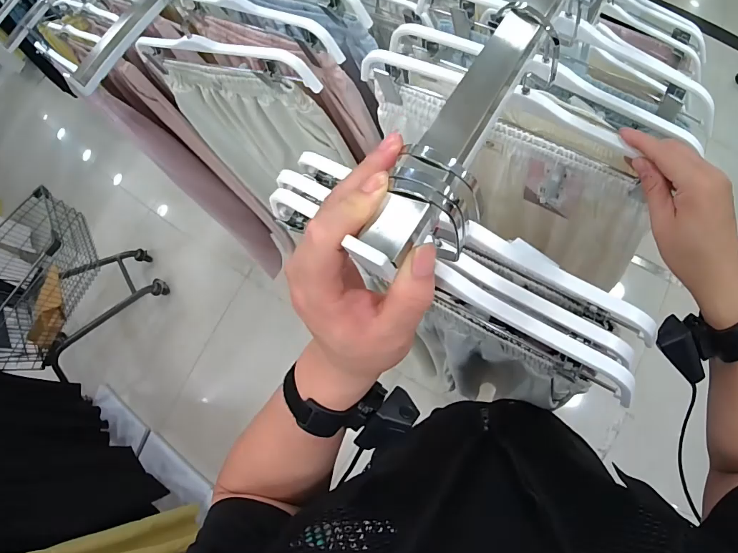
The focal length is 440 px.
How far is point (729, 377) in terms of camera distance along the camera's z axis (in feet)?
0.94

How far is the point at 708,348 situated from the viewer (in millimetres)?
291

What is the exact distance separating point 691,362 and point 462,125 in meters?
0.29

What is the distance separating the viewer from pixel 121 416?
1732 mm

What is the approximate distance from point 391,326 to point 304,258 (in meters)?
0.06

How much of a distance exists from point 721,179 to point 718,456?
283 mm

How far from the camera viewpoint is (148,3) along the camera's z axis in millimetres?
378

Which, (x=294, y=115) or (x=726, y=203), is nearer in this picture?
(x=726, y=203)

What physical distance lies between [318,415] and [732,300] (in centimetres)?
33.8

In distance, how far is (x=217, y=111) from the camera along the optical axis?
0.64m

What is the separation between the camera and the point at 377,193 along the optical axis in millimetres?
224

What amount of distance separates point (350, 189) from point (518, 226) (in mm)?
363

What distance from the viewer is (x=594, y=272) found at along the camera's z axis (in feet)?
1.72

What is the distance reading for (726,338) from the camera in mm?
273

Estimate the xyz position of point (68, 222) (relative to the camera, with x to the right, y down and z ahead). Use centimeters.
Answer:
(-122.7, -19.4, 147.4)

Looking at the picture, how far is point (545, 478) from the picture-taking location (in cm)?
29.4

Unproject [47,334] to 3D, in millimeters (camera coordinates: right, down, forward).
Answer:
(-1319, 258, 1440)

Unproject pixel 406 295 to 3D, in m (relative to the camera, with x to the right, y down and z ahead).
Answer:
(0.020, 0.010, 0.236)

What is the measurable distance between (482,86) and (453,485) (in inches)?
11.05
